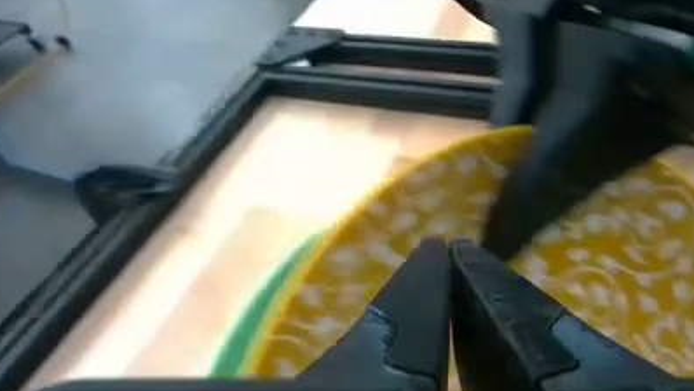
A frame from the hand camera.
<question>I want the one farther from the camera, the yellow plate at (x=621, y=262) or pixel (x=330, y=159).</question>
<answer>Pixel (x=330, y=159) is further.</answer>
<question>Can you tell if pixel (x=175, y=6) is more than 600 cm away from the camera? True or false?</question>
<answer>false</answer>
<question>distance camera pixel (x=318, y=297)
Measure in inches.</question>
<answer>6.0 in.</answer>
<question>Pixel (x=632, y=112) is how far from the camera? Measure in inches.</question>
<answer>The camera is 6.3 in from pixel (x=632, y=112).</answer>
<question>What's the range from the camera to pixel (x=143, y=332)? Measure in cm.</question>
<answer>That's 34.9 cm.</answer>
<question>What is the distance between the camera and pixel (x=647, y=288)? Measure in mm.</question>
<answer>Maybe 196 mm.</answer>
